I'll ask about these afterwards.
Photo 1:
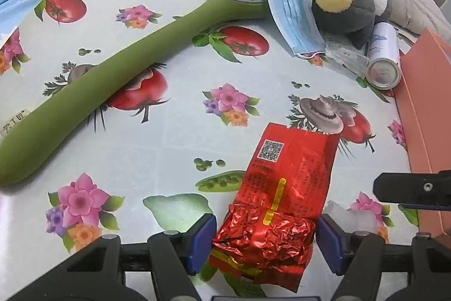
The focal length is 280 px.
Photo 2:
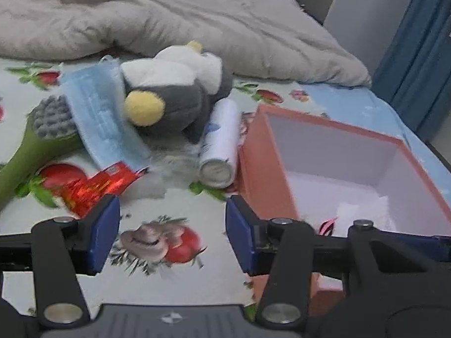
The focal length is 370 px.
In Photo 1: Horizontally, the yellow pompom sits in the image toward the right.
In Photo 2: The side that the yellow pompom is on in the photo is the left.
